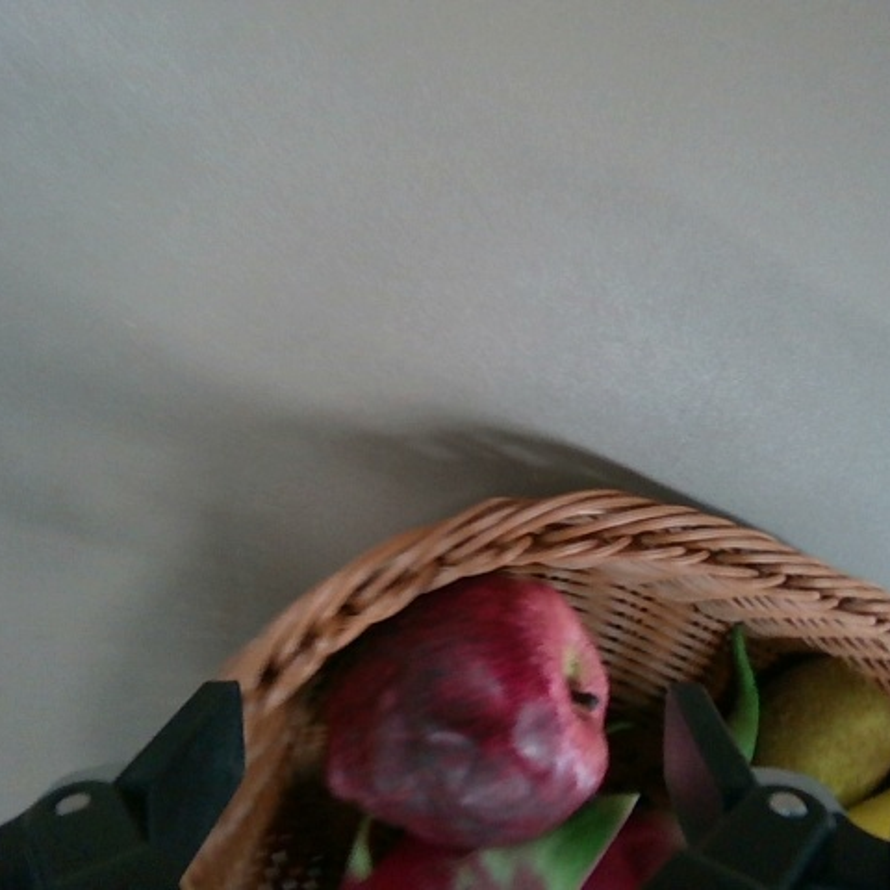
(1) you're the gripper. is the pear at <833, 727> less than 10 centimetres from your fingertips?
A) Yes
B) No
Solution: B
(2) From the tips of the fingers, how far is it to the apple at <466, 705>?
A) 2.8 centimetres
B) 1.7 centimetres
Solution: B
